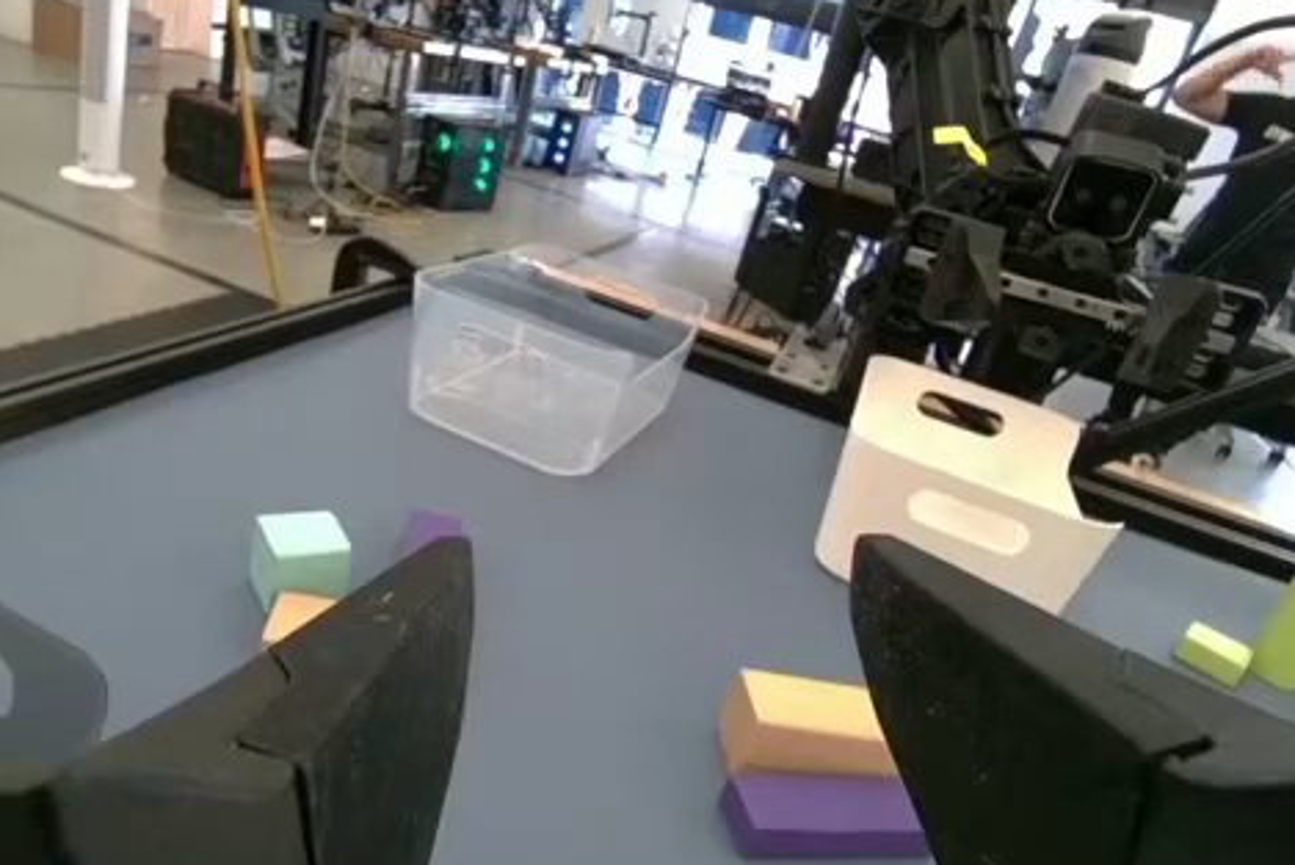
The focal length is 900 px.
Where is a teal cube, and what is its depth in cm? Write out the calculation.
Location: (299, 540)
Opposite edges: (252, 561), (349, 561)
Size in pixels = 349 − 252 = 97 px
Physical size ≈ 3.7 cm
Depth = focal length × physical size ÷ size in pixels = 900 × 3.7 ÷ 97 = 34.3 cm
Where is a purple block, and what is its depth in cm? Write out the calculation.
Location: (796, 816)
Opposite edges: (824, 775), (824, 855)
Size in pixels = 855 − 775 = 80 px
Physical size ≈ 2.6 cm
Depth = focal length × physical size ÷ size in pixels = 900 × 2.6 ÷ 80 = 29.2 cm
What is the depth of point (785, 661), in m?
0.399
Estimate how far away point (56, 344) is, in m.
2.316
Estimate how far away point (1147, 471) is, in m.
0.738
